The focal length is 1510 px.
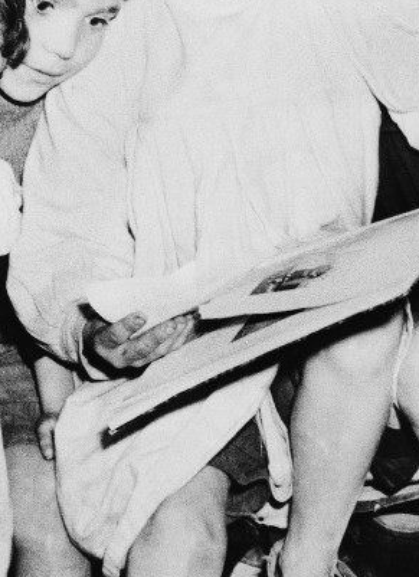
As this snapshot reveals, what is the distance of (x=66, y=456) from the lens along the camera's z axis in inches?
73.0

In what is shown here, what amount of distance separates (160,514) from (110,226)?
38 centimetres

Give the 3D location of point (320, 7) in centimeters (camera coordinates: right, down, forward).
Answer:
(14, -35, 190)

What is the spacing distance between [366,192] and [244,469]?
374 millimetres

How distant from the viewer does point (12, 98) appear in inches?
75.9

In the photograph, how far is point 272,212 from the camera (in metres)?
1.83

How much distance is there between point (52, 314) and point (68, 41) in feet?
1.08

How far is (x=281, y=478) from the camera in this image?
184cm

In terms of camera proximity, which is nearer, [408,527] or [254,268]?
[254,268]

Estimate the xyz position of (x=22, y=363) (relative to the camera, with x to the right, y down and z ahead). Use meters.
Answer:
(-0.25, 0.10, 2.04)

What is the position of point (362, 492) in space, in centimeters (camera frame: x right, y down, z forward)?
(20, 26, 194)

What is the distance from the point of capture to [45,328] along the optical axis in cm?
186

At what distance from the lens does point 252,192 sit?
1.83m

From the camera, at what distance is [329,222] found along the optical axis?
6.02ft

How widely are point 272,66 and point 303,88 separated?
46 mm

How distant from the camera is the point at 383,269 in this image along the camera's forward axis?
143 cm

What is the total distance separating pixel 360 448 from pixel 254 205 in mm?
320

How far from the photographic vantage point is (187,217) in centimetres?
185

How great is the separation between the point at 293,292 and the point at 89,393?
0.47 metres
